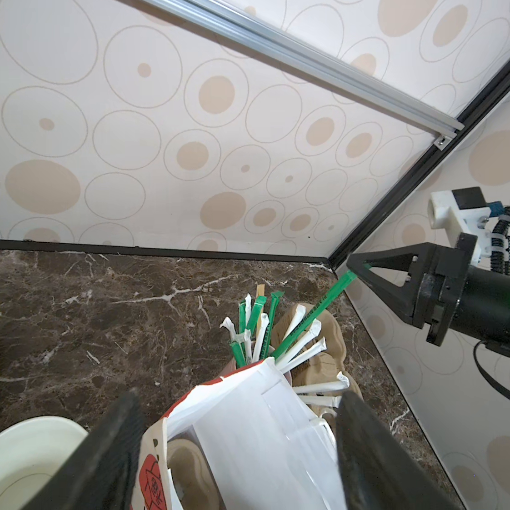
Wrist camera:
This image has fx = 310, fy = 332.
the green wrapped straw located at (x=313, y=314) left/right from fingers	10 cm to the right
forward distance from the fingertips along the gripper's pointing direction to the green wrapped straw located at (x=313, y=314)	27 cm
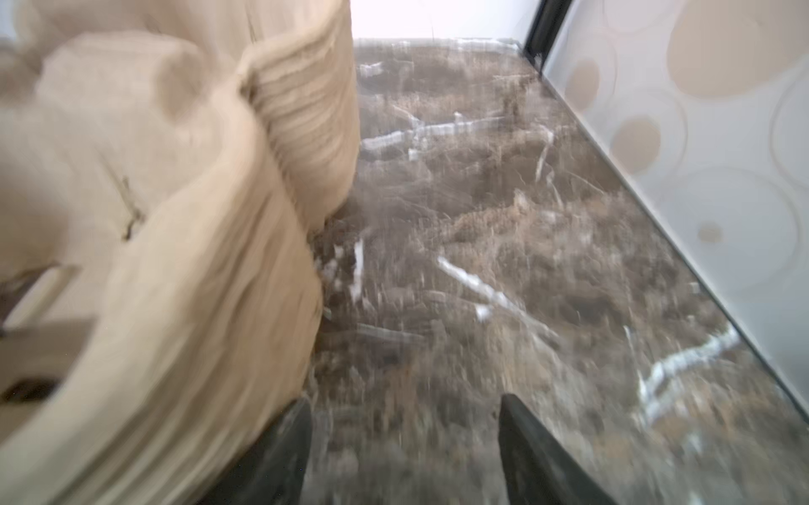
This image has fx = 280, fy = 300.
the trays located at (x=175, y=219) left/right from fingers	4 cm to the left
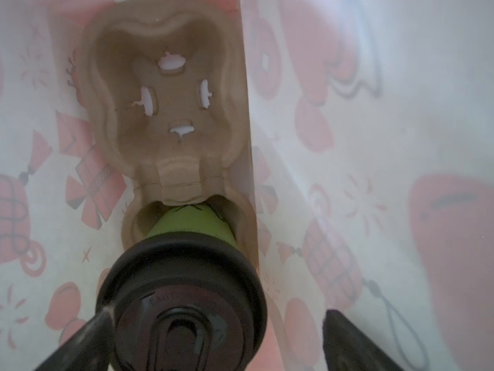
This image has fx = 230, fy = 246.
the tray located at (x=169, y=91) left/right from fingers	4 cm to the left
